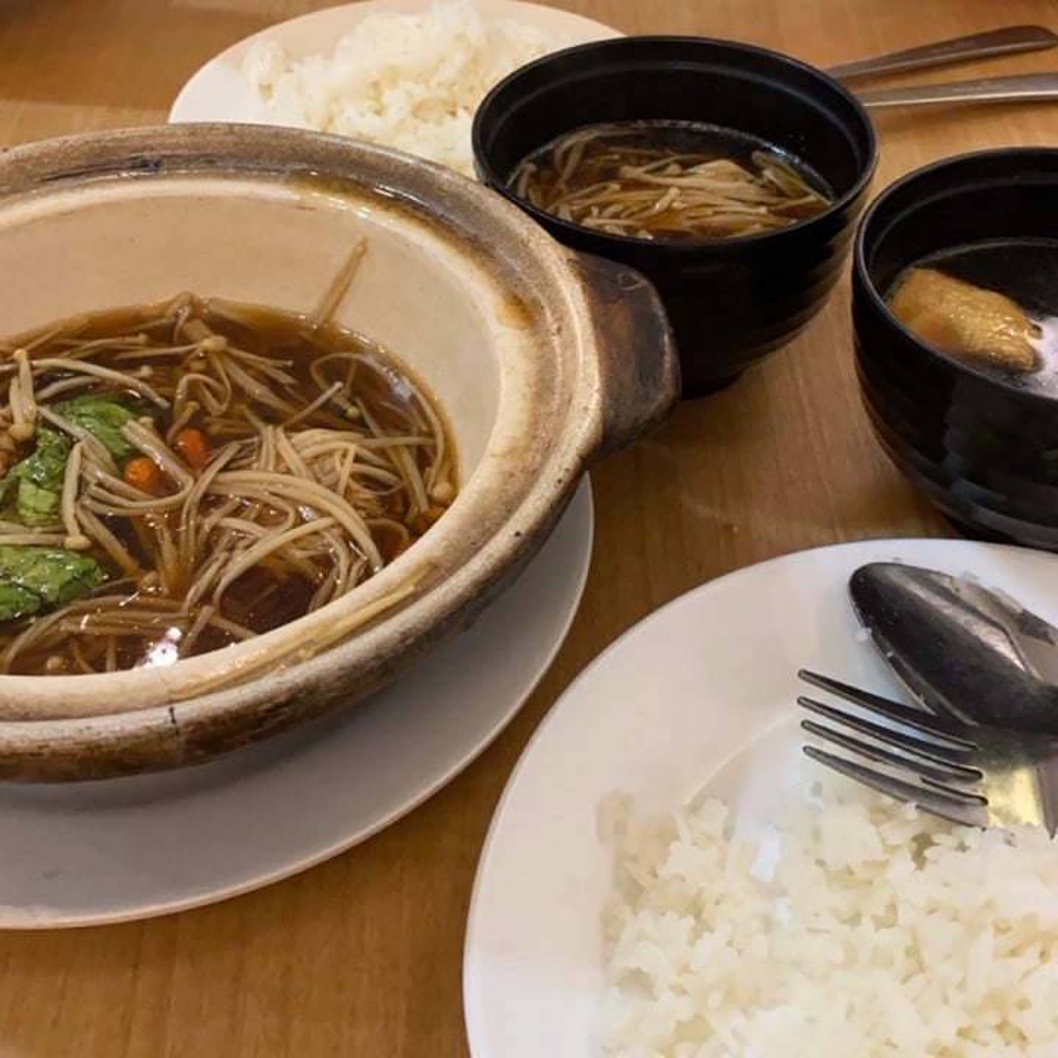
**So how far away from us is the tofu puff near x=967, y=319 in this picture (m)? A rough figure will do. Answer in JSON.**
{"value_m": 0.48}

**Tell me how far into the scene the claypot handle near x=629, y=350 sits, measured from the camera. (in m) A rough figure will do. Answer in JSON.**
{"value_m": 0.43}

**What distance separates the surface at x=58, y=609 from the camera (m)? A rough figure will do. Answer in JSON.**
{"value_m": 0.44}

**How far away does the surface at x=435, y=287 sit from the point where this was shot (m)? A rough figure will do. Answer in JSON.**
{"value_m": 0.47}

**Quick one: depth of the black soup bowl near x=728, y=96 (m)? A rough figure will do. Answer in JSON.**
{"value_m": 0.55}

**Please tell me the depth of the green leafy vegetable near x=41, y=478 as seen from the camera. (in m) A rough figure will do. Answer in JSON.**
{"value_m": 0.47}

